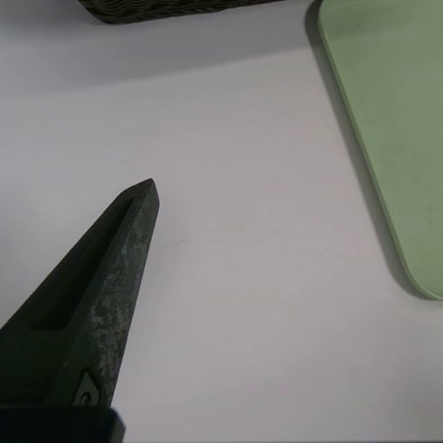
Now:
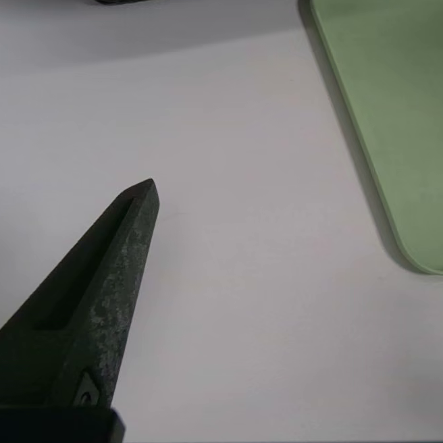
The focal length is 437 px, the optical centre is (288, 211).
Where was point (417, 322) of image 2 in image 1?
[421, 347]
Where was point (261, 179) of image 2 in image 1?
[266, 202]
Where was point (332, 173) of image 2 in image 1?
[338, 197]
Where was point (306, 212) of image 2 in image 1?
[311, 236]
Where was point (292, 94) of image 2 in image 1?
[299, 115]
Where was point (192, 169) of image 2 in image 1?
[198, 192]
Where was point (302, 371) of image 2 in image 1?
[306, 397]
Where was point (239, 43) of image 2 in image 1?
[245, 63]
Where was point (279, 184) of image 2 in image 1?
[285, 208]
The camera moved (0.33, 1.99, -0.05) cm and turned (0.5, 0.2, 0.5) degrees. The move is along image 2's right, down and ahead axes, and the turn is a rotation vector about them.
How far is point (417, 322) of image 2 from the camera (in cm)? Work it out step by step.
Same point in image 1: (421, 347)
Lens distortion: small
With the camera's turn undone = (421, 347) rotated by (-0.5, -0.2, -0.5) degrees = (421, 350)
Disparity in y = 350 - 322 = 28 px
Pixels from centre = 350 - 211 = 139 px
Depth = (focal length * move down - pixels from centre * move ahead) / disparity = (437 * 1.99 - 139 * (-0.05)) / 28 = (869.63 - (-6.95)) / 28 = 876.58 / 28 = 31.3 cm
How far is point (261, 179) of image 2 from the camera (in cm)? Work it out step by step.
Same point in image 1: (266, 202)
Lens distortion: small
With the camera's turn undone = (266, 202) rotated by (-0.5, -0.2, -0.5) degrees = (264, 206)
Disparity in y = 206 - 179 = 27 px
Pixels from centre = 206 - 211 = -5 px
Depth = (focal length * move down - pixels from centre * move ahead) / disparity = (437 * 1.99 - (-5) * (-0.05)) / 27 = (869.63 - 0.25) / 27 = 869.38 / 27 = 32.2 cm
